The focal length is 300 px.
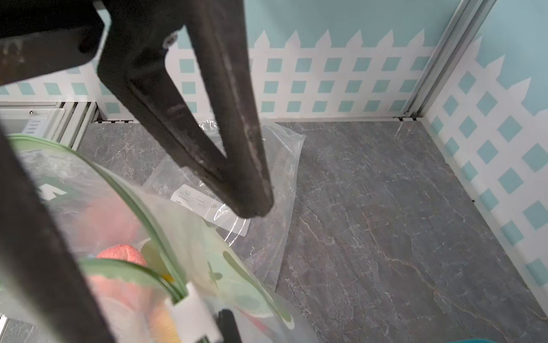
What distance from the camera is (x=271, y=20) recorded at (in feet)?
1.82

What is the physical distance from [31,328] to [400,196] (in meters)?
0.59

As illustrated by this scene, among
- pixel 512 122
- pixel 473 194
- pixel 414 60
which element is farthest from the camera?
pixel 414 60

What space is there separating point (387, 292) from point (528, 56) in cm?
39.7

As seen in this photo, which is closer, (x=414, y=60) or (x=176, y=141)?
(x=176, y=141)

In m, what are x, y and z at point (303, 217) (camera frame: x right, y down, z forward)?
(0.043, 0.069, 0.503)

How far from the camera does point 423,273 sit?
0.48 m

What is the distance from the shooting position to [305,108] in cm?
71.8

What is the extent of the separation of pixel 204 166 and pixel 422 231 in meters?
0.50

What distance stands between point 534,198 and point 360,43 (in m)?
0.36

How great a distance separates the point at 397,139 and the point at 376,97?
0.407ft

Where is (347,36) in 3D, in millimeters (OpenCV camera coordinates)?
(132, -241, 609)

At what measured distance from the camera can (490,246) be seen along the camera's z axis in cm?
52.3

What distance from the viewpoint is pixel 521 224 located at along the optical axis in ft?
1.79

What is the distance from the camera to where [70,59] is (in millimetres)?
89

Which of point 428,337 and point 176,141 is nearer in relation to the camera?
point 176,141

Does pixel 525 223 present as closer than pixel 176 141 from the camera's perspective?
No

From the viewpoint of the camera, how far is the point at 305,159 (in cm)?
58.5

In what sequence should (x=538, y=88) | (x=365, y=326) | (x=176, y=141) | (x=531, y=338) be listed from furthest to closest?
(x=538, y=88) > (x=531, y=338) > (x=365, y=326) > (x=176, y=141)

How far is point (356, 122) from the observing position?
67.2 centimetres

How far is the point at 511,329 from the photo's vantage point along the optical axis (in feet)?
1.47

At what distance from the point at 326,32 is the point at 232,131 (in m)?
0.58

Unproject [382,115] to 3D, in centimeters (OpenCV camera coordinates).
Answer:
(24.6, -12.4, 77.2)
